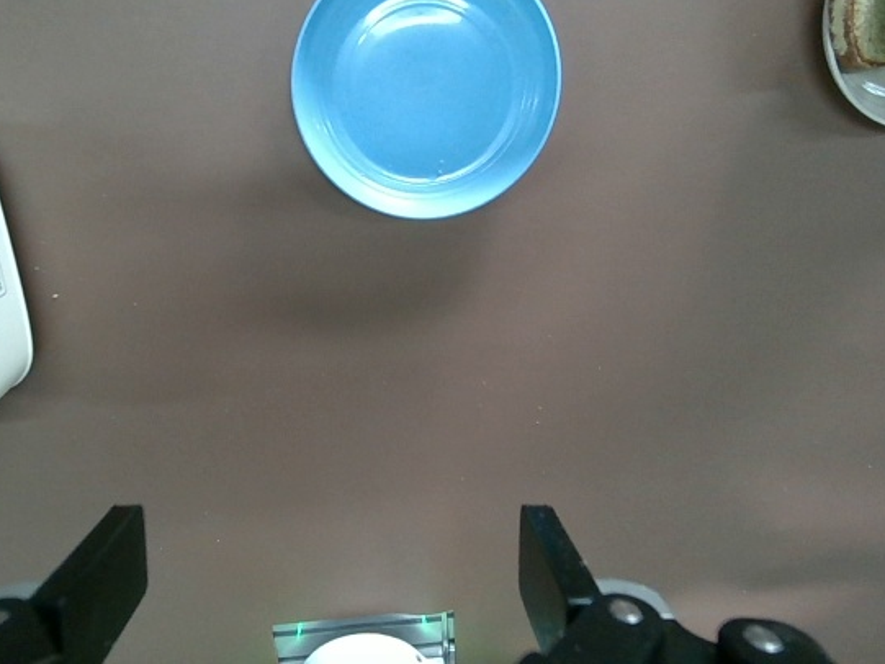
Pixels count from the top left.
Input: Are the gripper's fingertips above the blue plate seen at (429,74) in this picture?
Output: no
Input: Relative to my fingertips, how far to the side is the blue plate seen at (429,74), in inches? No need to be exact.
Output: right 2 inches
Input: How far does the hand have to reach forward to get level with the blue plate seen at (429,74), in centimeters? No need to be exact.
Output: 33 centimeters
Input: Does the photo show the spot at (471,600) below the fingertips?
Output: yes
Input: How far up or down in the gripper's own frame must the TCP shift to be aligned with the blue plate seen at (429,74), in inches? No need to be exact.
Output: up 7 inches
